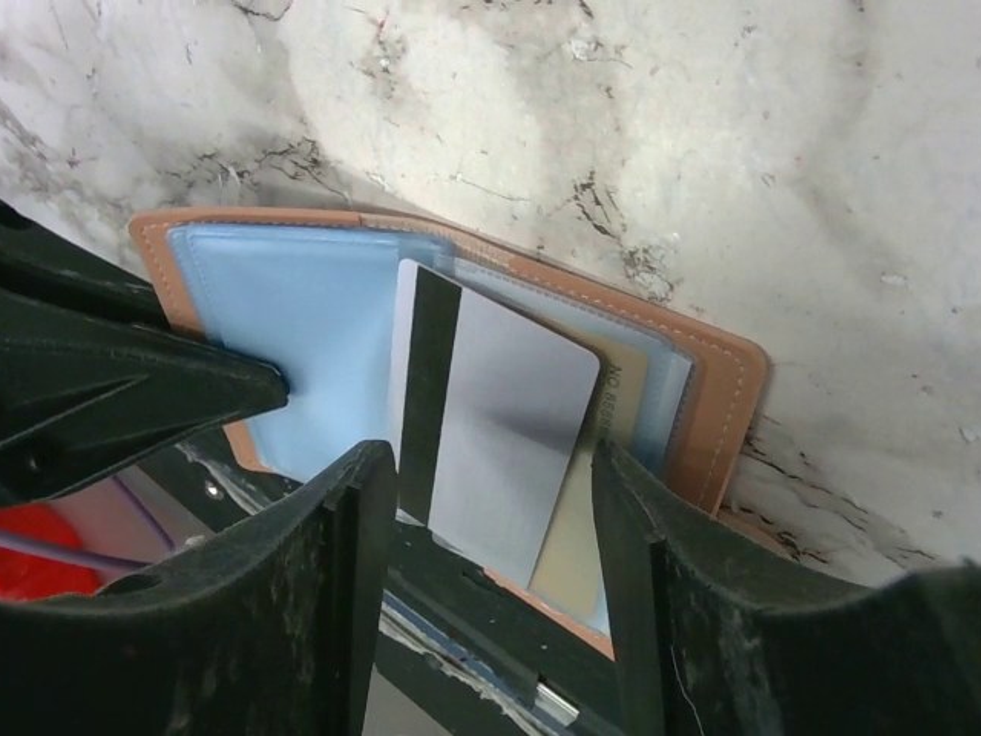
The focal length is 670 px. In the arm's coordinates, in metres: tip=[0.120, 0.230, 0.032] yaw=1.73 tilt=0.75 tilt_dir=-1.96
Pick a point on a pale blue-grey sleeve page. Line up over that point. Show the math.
Pale blue-grey sleeve page: pixel (288, 284)
Where the gripper would land: (530, 428)
Offset right in the picture ~ -0.065 m
Offset up in the picture ~ 0.027 m
Picture right, in the arm's axes = (cos(yaw), sin(yaw)) = (cos(1.73), sin(1.73)) = (-0.159, 0.987)
Picture up, in the arm's axes = (-sin(yaw), cos(yaw)) = (-0.987, -0.159)
Move = offset right * picture right + offset up * picture up = -0.065 * (-0.159, 0.987) + 0.027 * (-0.987, -0.159) = (-0.016, -0.068) m
New position = tip + move = (0.120, 0.230) + (-0.016, -0.068) = (0.104, 0.162) m
Length of the move = sqrt((-0.016)**2 + (-0.068)**2) = 0.070 m
Lined up to begin with (within 0.02 m)? 0.070 >= 0.02, so no
